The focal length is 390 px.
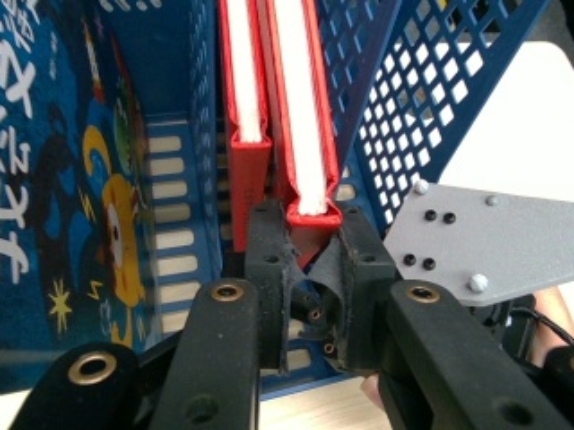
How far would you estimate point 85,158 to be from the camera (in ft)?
0.571

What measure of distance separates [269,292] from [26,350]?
7.9cm

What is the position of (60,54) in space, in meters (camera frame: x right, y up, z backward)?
(-0.096, 0.068, -0.159)

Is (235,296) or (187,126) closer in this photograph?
(235,296)

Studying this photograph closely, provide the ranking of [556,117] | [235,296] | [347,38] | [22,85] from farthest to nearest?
[556,117] > [347,38] > [22,85] > [235,296]

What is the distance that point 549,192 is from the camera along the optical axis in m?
0.451

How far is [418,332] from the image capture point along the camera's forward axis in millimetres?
64

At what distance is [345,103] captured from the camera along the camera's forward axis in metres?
0.240

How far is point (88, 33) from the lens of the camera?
8.12 inches

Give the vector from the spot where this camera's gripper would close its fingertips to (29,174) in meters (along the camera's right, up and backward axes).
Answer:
(-0.087, 0.020, -0.007)

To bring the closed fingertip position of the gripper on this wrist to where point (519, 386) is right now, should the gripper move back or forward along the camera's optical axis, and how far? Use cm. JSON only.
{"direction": "back", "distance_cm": 6.1}

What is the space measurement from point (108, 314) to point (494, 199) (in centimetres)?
17.4

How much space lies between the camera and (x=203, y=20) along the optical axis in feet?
0.604

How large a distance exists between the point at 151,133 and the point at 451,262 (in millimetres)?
311

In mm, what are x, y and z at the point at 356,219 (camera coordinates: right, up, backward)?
(18, -1, -106)

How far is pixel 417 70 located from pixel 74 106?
238 millimetres

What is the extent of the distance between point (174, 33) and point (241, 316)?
0.884ft

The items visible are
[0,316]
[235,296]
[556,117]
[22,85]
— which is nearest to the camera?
[235,296]

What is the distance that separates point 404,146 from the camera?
1.109ft

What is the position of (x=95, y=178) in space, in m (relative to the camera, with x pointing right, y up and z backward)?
(-0.093, 0.018, -0.186)

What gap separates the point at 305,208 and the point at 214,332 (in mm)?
44

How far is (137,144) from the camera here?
0.995ft

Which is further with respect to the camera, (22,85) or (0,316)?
(22,85)

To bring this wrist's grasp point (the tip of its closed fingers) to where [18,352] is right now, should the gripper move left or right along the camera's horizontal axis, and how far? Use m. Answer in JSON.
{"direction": "left", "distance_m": 0.078}

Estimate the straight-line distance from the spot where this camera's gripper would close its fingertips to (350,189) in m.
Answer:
0.289

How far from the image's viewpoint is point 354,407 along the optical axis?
32.7 centimetres

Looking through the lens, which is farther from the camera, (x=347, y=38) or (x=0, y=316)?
(x=347, y=38)
